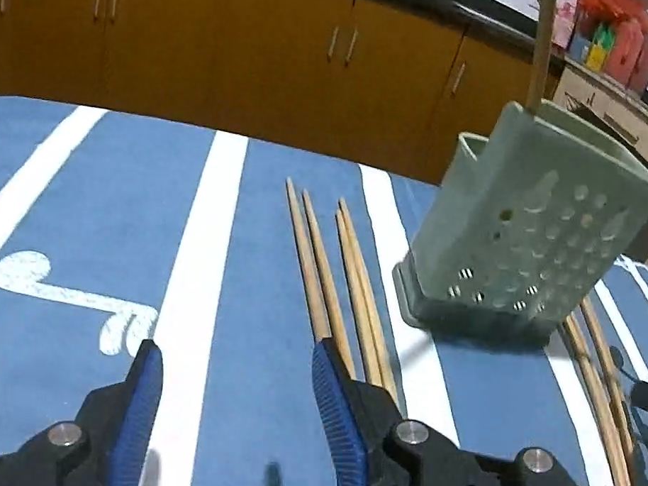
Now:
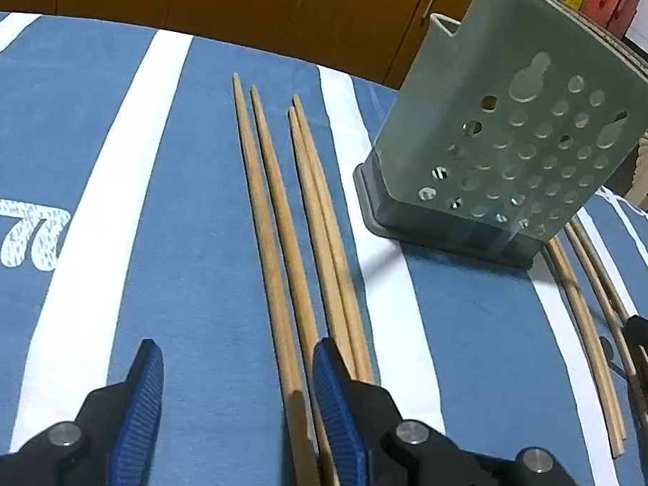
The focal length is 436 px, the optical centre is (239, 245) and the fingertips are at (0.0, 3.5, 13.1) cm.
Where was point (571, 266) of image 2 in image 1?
[585, 340]
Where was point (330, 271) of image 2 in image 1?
[373, 359]
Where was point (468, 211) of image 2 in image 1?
[491, 303]
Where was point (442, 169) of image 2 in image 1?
[467, 269]
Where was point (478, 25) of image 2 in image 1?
[496, 155]
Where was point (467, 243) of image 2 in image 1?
[490, 329]
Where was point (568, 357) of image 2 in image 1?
[578, 422]
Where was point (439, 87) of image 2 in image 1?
[465, 201]
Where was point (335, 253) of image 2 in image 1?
[377, 343]
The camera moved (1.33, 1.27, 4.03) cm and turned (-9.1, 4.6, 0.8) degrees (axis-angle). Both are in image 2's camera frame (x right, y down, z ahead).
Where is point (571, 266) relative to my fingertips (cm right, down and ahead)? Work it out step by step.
Same point in image 1: (585, 340)
Lens distortion: too large to triangulate
Depth by eye ≈ 24.7 cm
Right of the camera ≈ 23.8 cm
Down from the camera ≈ 1.5 cm
Offset = (right, down, depth) - fingertips = (23.8, 1.5, 24.7) - (0.0, 3.5, 13.1) = (23.8, -2.0, 11.6) cm
Between the fingers? no
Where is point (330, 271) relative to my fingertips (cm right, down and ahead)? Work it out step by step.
Same point in image 1: (373, 359)
Lens distortion: too large to triangulate
Depth by eye ≈ 18.8 cm
Right of the camera = (x - centre x) · depth / focal length = (330 - 239) · 18.8 / 436 = 3.9 cm
Down from the camera = (y - centre y) · depth / focal length = (271 - 245) · 18.8 / 436 = 1.1 cm
Offset = (right, down, depth) - fingertips = (3.9, 1.1, 18.8) - (0.0, 3.5, 13.1) = (3.9, -2.4, 5.7) cm
Between the fingers? no
